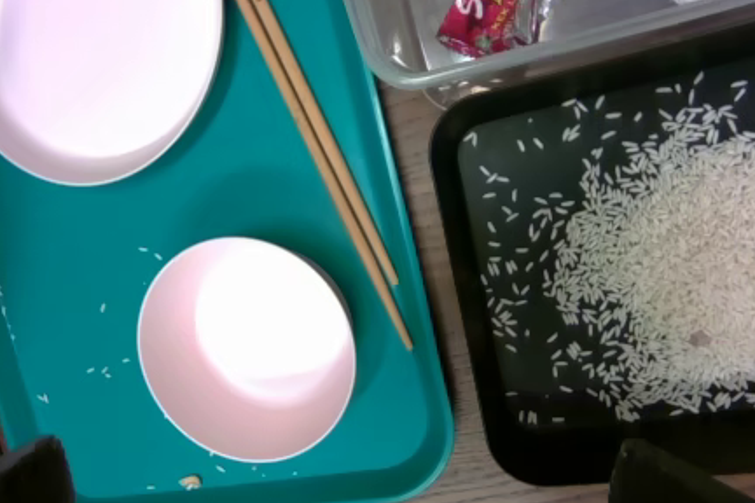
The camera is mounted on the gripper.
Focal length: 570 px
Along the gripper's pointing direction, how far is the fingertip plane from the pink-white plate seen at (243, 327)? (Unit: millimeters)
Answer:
216 mm
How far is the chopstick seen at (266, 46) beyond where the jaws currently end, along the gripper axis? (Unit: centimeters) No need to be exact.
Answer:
25 cm
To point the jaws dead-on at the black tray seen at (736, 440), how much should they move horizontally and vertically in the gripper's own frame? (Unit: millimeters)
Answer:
191 mm to the right; 120 mm down
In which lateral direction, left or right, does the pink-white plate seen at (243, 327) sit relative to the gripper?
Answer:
left
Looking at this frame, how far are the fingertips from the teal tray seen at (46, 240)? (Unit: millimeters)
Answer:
333 mm
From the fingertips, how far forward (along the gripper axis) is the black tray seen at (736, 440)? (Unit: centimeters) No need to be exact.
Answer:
14 cm
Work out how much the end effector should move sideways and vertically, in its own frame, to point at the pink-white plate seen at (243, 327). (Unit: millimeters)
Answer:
57 mm to the left; 103 mm down
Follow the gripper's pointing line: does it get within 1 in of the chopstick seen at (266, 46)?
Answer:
nope
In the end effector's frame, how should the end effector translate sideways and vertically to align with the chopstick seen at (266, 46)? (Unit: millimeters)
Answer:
40 mm to the left; 50 mm up
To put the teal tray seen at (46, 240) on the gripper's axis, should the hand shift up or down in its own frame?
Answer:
down
